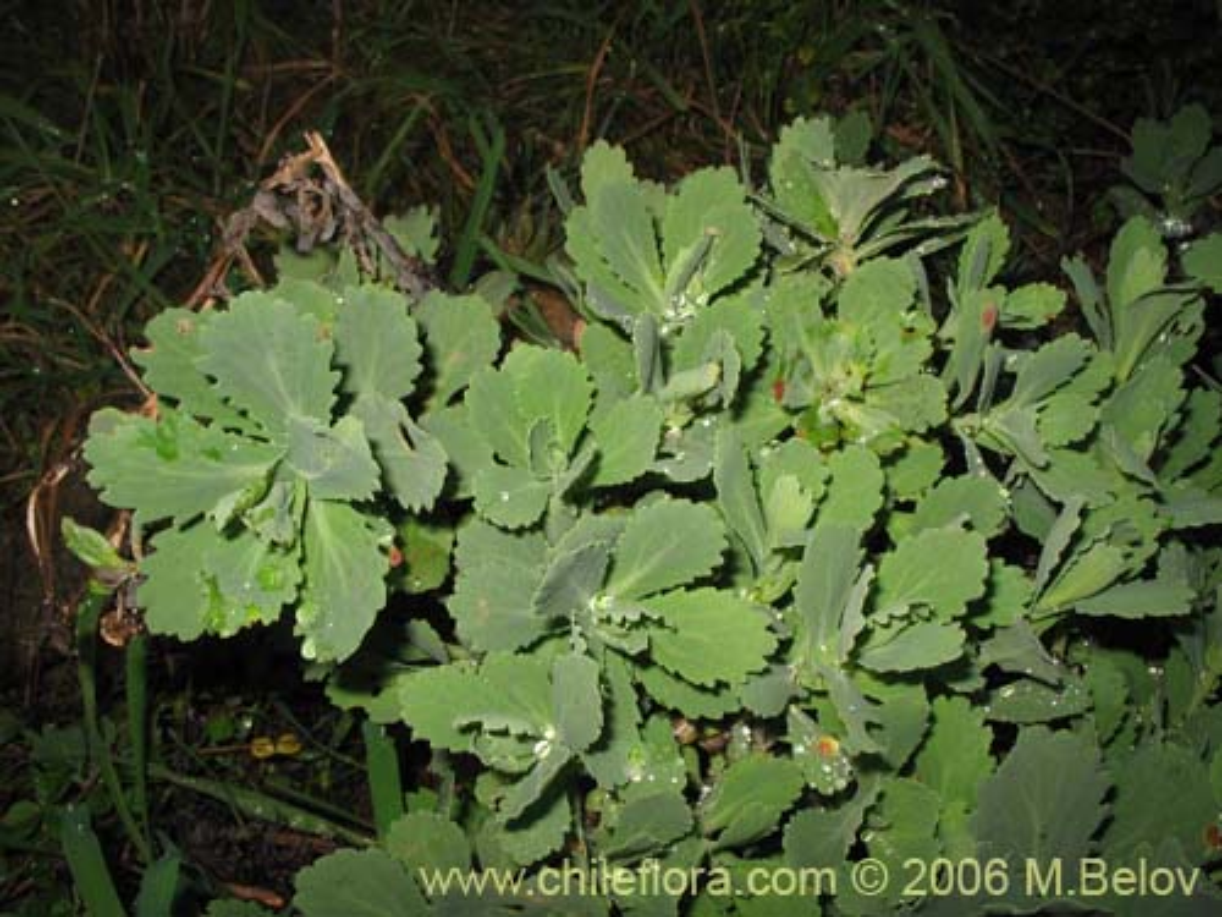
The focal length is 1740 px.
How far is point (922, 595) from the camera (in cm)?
55.3
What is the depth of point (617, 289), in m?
0.62
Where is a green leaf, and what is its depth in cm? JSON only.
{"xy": [169, 463], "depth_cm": 51.8}
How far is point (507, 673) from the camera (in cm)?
54.8
